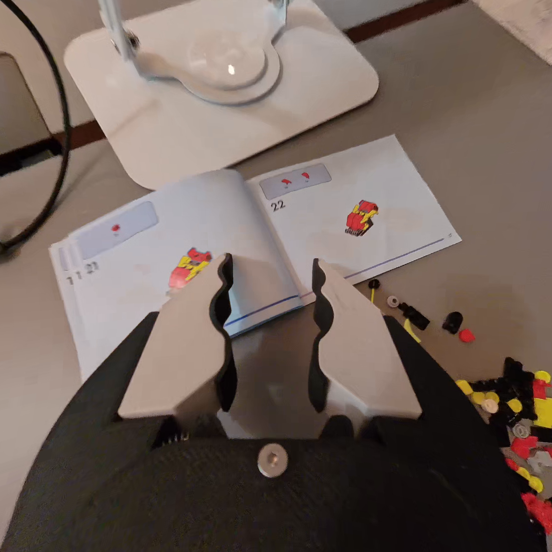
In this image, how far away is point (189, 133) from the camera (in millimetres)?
200

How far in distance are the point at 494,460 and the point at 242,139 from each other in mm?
219

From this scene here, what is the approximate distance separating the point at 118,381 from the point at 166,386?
14mm

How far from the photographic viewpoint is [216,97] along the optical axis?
0.205 meters

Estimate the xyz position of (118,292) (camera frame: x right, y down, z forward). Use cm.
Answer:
(-9.8, 1.1, 16.0)

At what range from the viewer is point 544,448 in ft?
0.491

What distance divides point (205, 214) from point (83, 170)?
10.2 centimetres

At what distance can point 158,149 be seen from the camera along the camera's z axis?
0.193m

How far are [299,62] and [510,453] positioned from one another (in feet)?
1.071

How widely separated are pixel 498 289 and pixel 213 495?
22.1 centimetres

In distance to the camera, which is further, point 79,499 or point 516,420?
point 516,420

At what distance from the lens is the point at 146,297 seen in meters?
0.157

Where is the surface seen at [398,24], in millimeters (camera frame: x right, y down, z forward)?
(119, -245, 259)

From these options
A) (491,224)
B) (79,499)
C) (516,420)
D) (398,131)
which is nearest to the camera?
(79,499)

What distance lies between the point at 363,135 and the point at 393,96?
54 millimetres

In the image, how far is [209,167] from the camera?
0.192 m

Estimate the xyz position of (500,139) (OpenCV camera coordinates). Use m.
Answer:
(0.192, -0.117, 0.223)

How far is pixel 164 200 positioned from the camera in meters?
0.173

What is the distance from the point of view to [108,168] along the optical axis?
19.0cm

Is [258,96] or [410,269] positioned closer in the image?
[410,269]

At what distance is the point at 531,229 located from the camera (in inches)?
7.81

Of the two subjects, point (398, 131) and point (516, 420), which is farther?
point (398, 131)

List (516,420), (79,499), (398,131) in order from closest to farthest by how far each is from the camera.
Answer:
1. (79,499)
2. (516,420)
3. (398,131)
